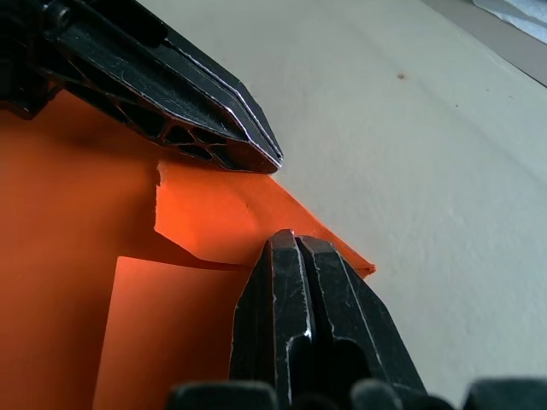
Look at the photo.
how far away is the spot at 500,249 from the camera in this shot
[1] 0.120 metres
[2] 0.020 metres
[3] 0.036 metres
[4] 0.066 metres
=> [1]
Find the distance between the spot at 455,47 and the spot at 500,249.
[1] 0.116 metres
[2] 0.080 metres
=> [1]
Quick one: depth of the spot at 301,272?
[1] 0.155 metres
[2] 0.072 metres
[3] 0.333 metres
[4] 0.034 metres
=> [2]
